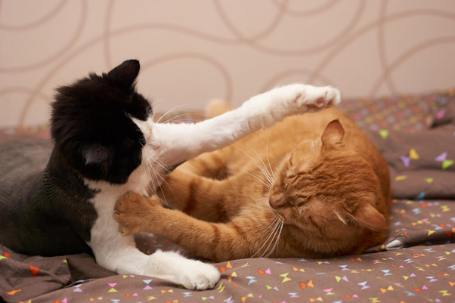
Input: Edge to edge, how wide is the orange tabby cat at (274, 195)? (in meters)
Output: About 0.133 meters
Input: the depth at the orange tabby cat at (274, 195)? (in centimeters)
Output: About 50.5 centimeters
